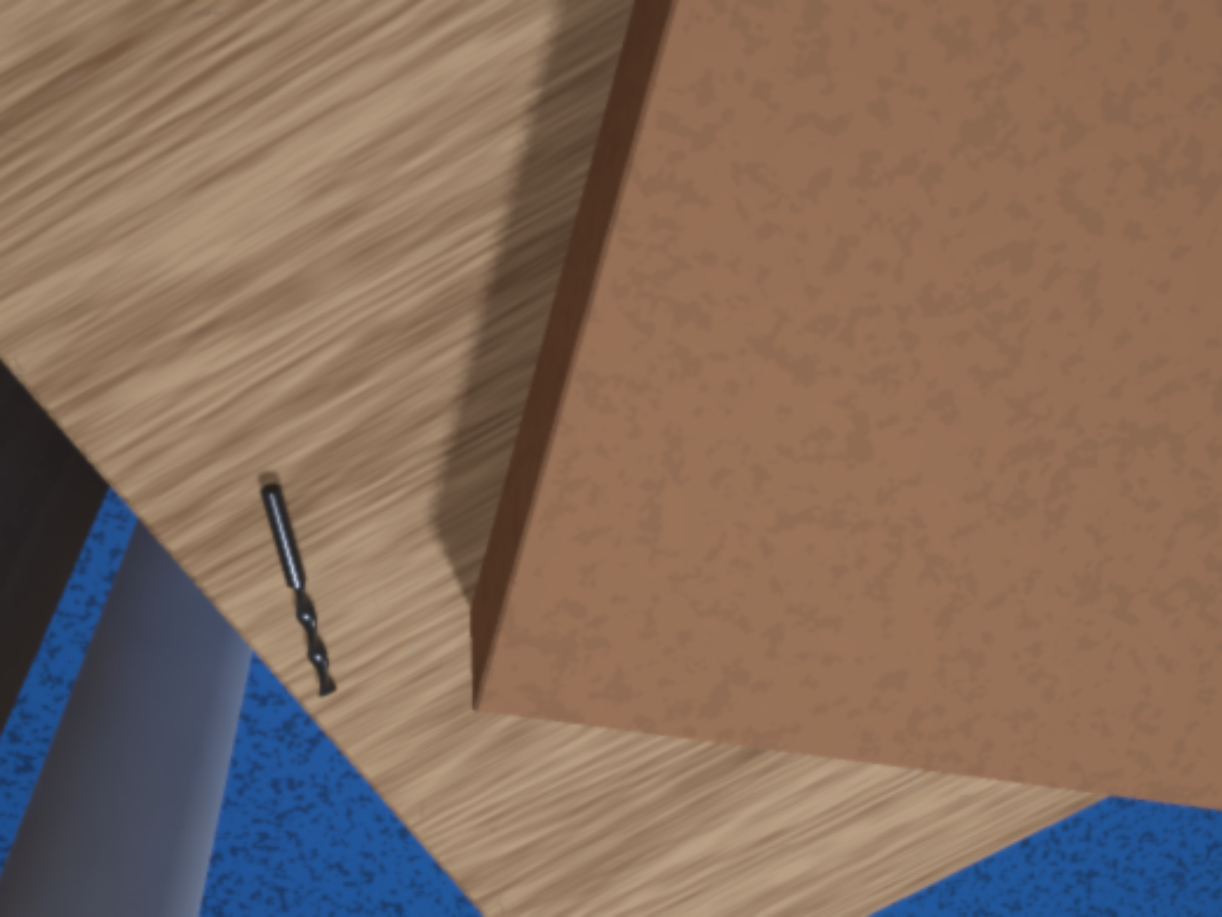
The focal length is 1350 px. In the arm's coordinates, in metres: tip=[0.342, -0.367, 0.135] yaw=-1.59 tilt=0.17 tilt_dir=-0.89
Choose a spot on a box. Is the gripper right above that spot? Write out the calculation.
Box: at (983, 299)
Where the gripper would land: (511, 58)
Offset right in the picture: about 0.080 m
Offset up in the picture: about -0.038 m
Picture right, in the arm's axes = (cos(yaw), sin(yaw)) = (cos(-1.59), sin(-1.59)) = (-0.019, -1.000)
Picture up, in the arm's axes = (-sin(yaw), cos(yaw)) = (1.000, -0.019)
Move = offset right * picture right + offset up * picture up = 0.080 * (-0.019, -1.000) + (-0.038) * (1.000, -0.019) = (-0.040, -0.079) m
Goal = tip + move = (0.342, -0.367) + (-0.040, -0.079) = (0.302, -0.446) m
Distance to move = sqrt((-0.040)^2 + (-0.079)^2) = 0.089 m
Lined up (within 0.02 m)? 0.089 >= 0.02, so no
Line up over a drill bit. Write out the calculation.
Drill bit: at (297, 579)
Where the gripper would land: (511, 58)
Offset right in the picture: about -0.049 m
Offset up in the picture: about -0.105 m
Picture right, in the arm's axes = (cos(yaw), sin(yaw)) = (cos(-1.59), sin(-1.59)) = (-0.019, -1.000)
Picture up, in the arm's axes = (-sin(yaw), cos(yaw)) = (1.000, -0.019)
Move = offset right * picture right + offset up * picture up = -0.049 * (-0.019, -1.000) + (-0.105) * (1.000, -0.019) = (-0.104, 0.051) m
Goal = tip + move = (0.342, -0.367) + (-0.104, 0.051) = (0.238, -0.316) m
Distance to move = sqrt((-0.104)^2 + 0.051^2) = 0.116 m
Lined up already (within 0.02 m)? 0.116 >= 0.02, so no
